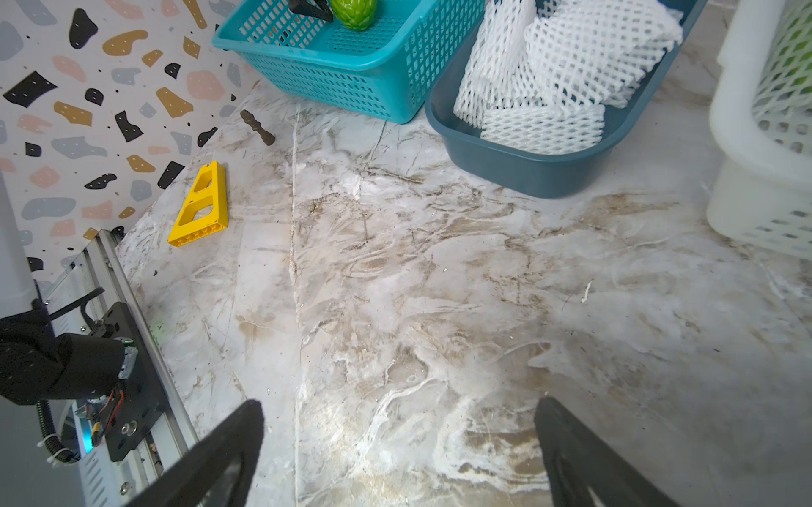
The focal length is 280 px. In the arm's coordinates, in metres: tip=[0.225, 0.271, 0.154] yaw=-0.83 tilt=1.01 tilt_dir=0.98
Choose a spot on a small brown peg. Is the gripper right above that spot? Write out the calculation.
Small brown peg: pixel (256, 128)
Going straight down, the gripper lands at: (466, 417)
Offset right in the picture ≈ -0.262 m
Offset up in the picture ≈ 0.346 m
Picture right, in the arm's axes = (cos(yaw), sin(yaw)) = (cos(-0.83), sin(-0.83)) = (0.675, -0.738)
Picture up, in the arm's axes = (-sin(yaw), cos(yaw)) = (0.738, 0.675)
Move = offset right × picture right + offset up × picture up = -0.262 × (0.675, -0.738) + 0.346 × (0.738, 0.675) = (0.078, 0.427) m
New position = tip + move = (0.225, 0.271) + (0.078, 0.427) = (0.303, 0.698) m
Distance to move = √(0.078² + 0.427²) = 0.434 m
Lined up (within 0.02 m)? 0.434 ≥ 0.02, so no
